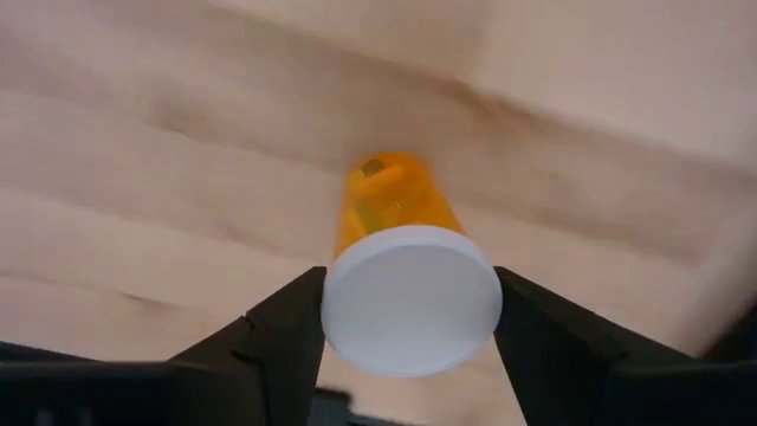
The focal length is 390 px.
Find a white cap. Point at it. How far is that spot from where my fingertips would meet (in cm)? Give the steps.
Where the fingertips would meet: at (412, 281), depth ≈ 10.9 cm
White cap: at (411, 308), depth ≈ 9.0 cm
Ahead = object depth - fingertip depth = 9.0 - 10.9 = -1.9 cm
Right of the fingertips ≈ -0.2 cm
Down from the fingertips ≈ 0.3 cm
Total distance = √(ahead² + right² + down²) = √((-1.9)² + (-0.2)² + 0.3²) = 1.9 cm
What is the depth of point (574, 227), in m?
0.164
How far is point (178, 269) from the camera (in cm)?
18.5
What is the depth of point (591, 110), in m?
0.141
